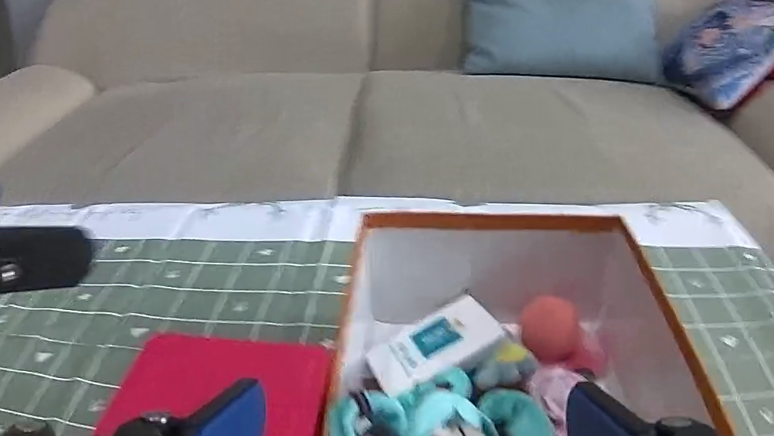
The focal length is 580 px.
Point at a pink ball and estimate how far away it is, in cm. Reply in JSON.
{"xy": [549, 318], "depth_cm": 44.5}
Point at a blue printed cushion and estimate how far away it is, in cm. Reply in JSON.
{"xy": [734, 46], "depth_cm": 99.3}
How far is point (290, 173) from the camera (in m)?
0.80
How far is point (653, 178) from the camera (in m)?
0.78
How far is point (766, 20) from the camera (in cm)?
96.5
